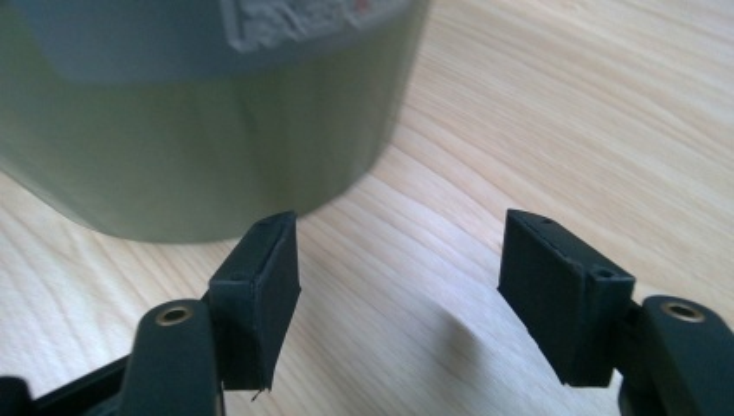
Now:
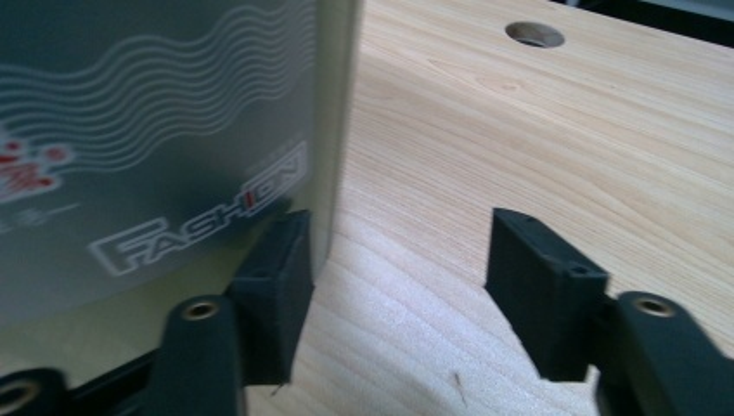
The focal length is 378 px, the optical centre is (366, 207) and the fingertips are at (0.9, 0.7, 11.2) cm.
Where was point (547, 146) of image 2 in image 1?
[604, 61]
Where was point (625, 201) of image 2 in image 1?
[684, 117]
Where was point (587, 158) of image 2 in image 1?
[646, 76]
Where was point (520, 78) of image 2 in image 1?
[582, 1]
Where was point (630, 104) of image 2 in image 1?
[699, 31]
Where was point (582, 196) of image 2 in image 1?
[638, 110]
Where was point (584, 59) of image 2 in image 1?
out of view
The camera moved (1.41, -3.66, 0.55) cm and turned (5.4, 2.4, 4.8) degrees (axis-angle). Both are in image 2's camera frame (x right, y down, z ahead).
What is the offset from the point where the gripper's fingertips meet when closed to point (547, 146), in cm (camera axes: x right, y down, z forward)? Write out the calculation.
Match in image 1: (604, 61)
Lens distortion: small
Corrected for the turn = (604, 61) rotated by (-5.4, -2.4, -4.8) degrees = (564, 86)
Disparity in y = 86 − 146 = -60 px
Pixels from centre = 86 − 207 = -121 px
Depth = (focal length × move down − pixels from centre × move ahead) / disparity = (378 × (-3.66) − (-121) × 0.55) / (-60) = (-1383.48 − (-66.55)) / (-60) = -1316.93 / (-60) = 21.9 cm
Right of the camera ≈ 10.6 cm
Down from the camera ≈ -3.6 cm
Offset = (right, down, depth) − fingertips = (10.6, -3.6, 21.9) − (0.9, 0.7, 11.2) = (9.7, -4.3, 10.7) cm
Would the fingertips close on that exact spot? no
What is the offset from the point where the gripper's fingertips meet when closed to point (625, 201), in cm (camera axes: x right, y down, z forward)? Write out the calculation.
Match in image 1: (684, 117)
Lens distortion: small
Corrected for the turn = (684, 117) rotated by (-5.4, -2.4, -4.8) degrees = (645, 132)
Disparity in y = 132 − 201 = -69 px
Pixels from centre = 132 − 207 = -75 px
Depth = (focal length × move down − pixels from centre × move ahead) / disparity = (378 × (-3.66) − (-75) × 0.55) / (-69) = (-1383.48 − (-41.25)) / (-69) = -1342.23 / (-69) = 19.5 cm
Right of the camera ≈ 13.6 cm
Down from the camera ≈ -0.3 cm
Offset = (right, down, depth) − fingertips = (13.6, -0.3, 19.5) − (0.9, 0.7, 11.2) = (12.7, -1.0, 8.3) cm
Would the fingertips close on that exact spot? no
